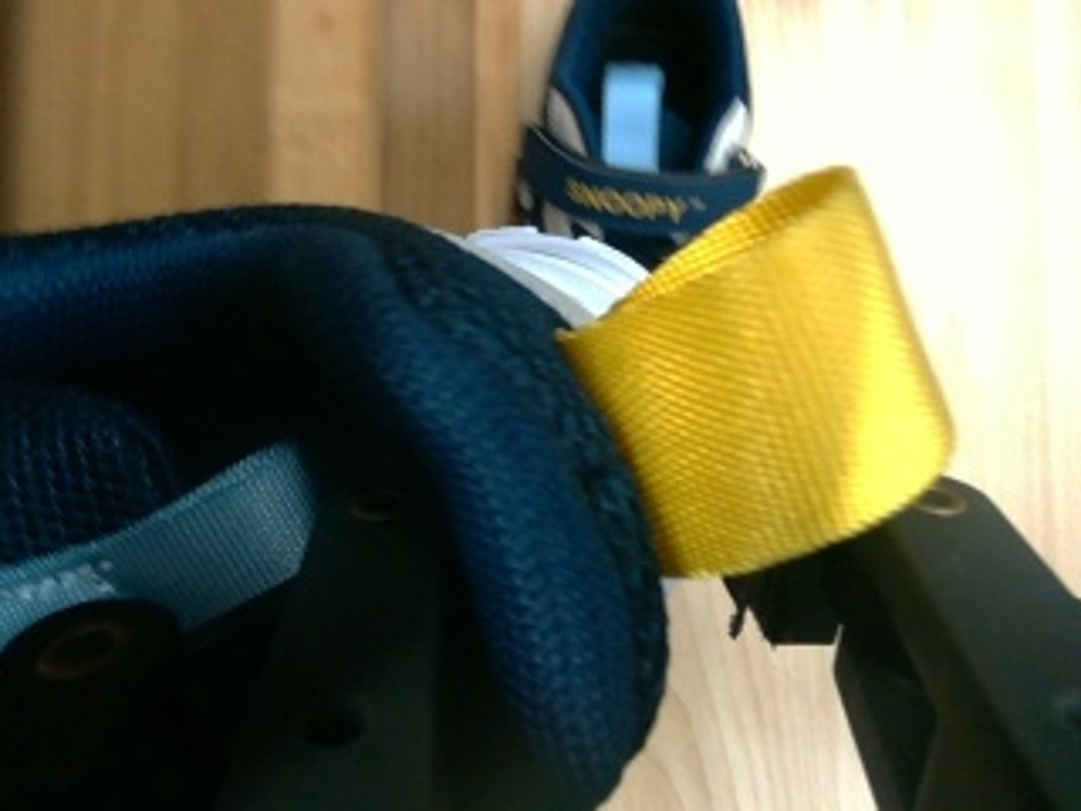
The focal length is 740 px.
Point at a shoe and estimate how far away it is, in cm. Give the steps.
Location: (640, 170)
Edges: (528, 133), (748, 133)
Size in pixels = 748 - 528 = 220 px
Actual size ≈ 9.2 cm
Distance = focal length · actual size / size in pixels = 740 · 9.2 / 220 = 30.9 cm
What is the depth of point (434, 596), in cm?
6.6
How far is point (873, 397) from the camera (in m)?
0.072
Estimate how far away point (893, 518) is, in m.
0.076
